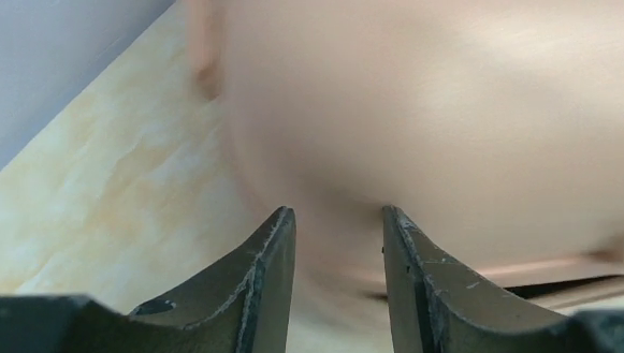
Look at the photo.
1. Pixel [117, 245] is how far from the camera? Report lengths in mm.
roughly 332 millimeters
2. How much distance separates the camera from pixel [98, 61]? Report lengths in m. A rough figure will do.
roughly 0.40 meters
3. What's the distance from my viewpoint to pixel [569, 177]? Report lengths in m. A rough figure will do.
roughly 0.15 meters
